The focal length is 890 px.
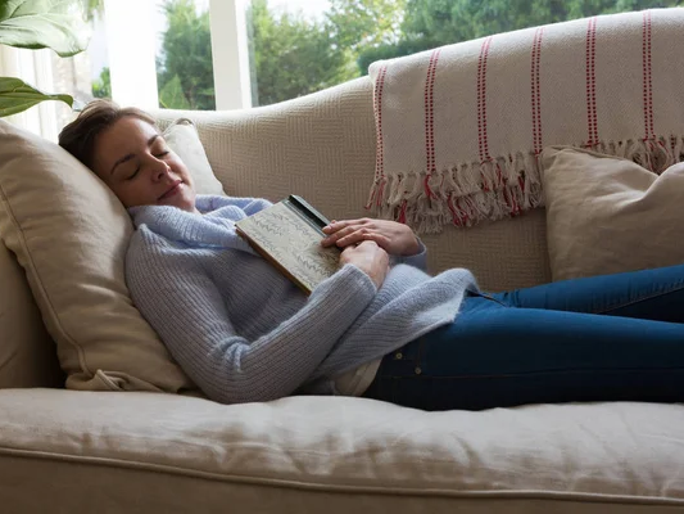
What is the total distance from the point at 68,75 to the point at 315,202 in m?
1.70

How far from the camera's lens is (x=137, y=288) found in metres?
1.41

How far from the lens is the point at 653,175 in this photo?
68.7 inches

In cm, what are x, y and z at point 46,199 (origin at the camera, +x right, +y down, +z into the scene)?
(-48, -9, 143)

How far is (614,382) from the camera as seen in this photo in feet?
4.03

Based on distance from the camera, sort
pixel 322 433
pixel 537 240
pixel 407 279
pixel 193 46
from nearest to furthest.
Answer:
pixel 322 433, pixel 407 279, pixel 537 240, pixel 193 46

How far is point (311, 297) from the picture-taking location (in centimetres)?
138

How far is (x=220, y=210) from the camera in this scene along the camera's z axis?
1.72 m

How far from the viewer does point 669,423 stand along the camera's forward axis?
3.48ft

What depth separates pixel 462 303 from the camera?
4.90 ft

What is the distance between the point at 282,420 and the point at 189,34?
2200 mm

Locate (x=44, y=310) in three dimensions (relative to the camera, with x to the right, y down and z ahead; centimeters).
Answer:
(-47, 8, 139)

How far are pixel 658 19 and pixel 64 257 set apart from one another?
1282mm

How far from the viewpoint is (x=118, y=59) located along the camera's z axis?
3.04m

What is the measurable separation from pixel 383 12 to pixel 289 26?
0.32 m

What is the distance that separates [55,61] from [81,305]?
2.17 meters

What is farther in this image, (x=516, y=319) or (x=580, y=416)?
(x=516, y=319)

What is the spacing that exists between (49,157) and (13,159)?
59 mm

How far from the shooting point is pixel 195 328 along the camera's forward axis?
1.33 m

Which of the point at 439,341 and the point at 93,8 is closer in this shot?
the point at 439,341

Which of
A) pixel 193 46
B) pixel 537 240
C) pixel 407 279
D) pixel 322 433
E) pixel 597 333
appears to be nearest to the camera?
pixel 322 433

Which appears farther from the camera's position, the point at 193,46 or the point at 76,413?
the point at 193,46

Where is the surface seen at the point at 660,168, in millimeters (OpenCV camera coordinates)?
(645, -178, 1802)
